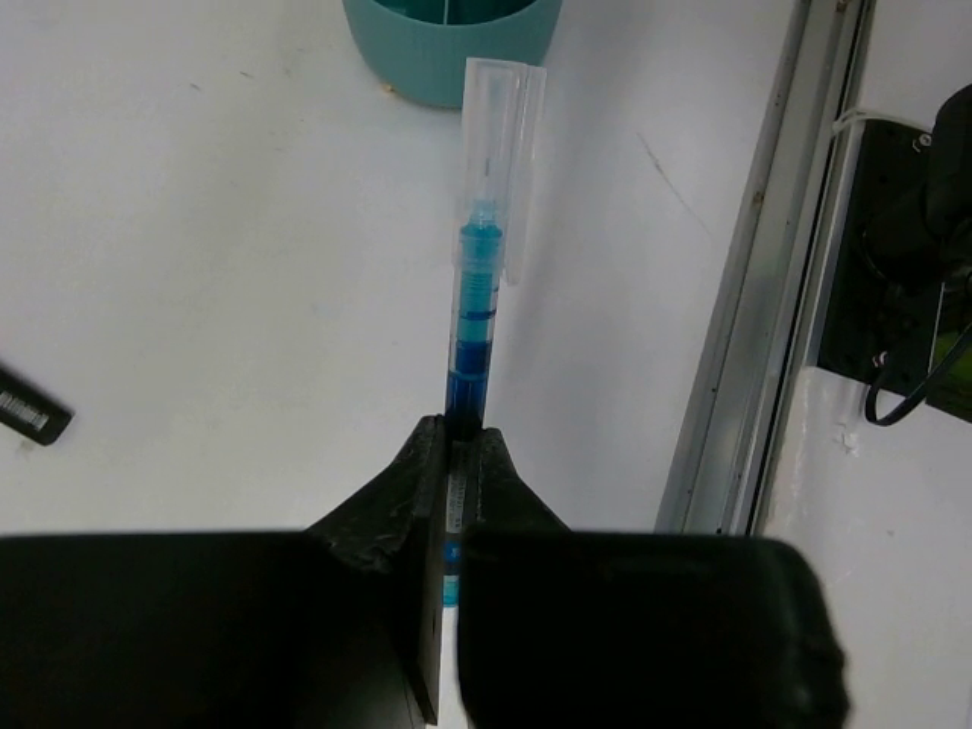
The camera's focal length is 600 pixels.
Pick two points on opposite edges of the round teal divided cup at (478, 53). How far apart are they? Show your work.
True span ~ 12.1 cm
Endpoints: (362, 53), (544, 53)
Span in the image = 544 - 362 = 182 px
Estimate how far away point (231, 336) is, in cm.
38.7
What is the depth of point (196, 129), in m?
0.416
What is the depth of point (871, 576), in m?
0.372
